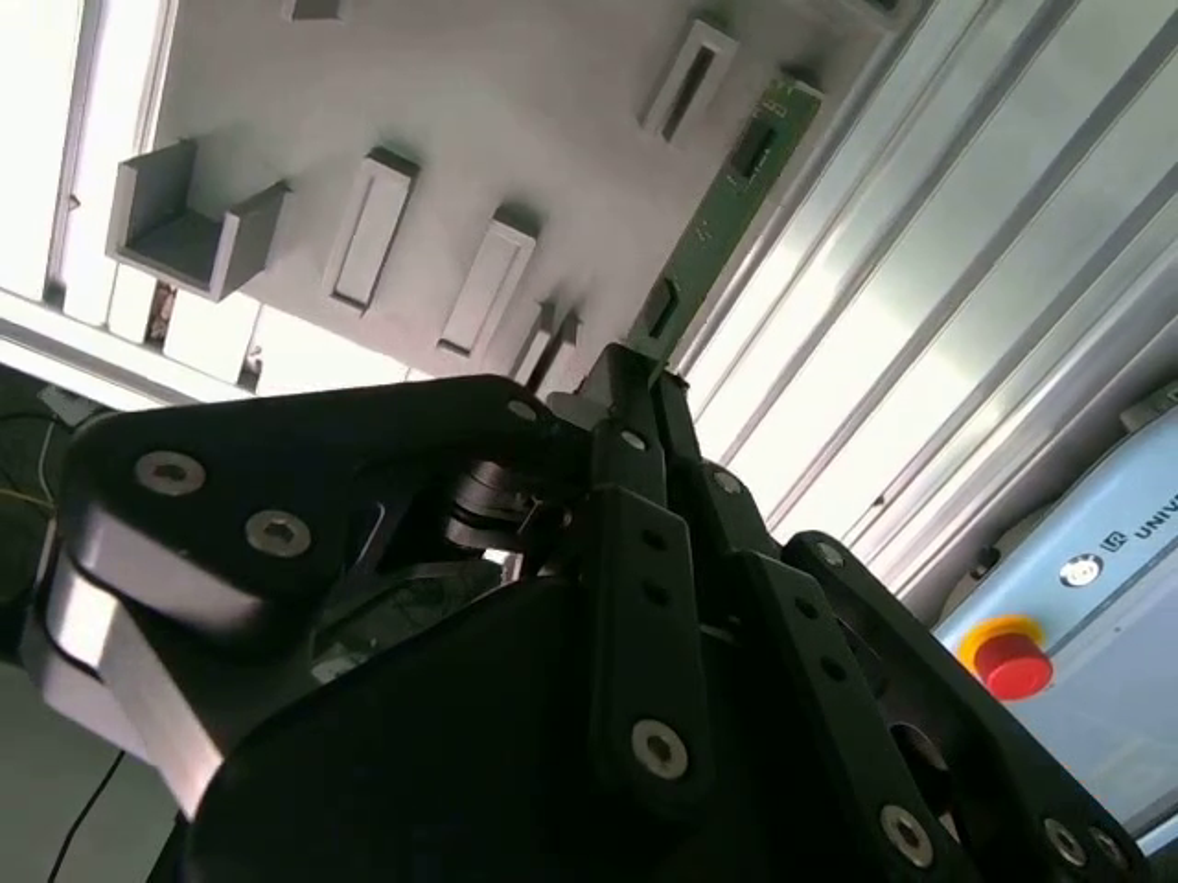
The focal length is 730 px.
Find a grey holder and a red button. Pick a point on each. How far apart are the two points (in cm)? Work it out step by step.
Grey holder: at (207, 256), depth ≈ 25.2 cm
Red button: at (1013, 666), depth ≈ 31.4 cm
Gap in the image plane ≈ 35.7 cm
Depth gap = 31.4 - 25.2 = 6.2 cm
Distance = √(gap in the image plane² + depth gap²) = √(35.7² + 6.2²) = 36.2 cm
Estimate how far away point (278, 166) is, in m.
0.257
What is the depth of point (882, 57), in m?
0.245
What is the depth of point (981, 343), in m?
0.299
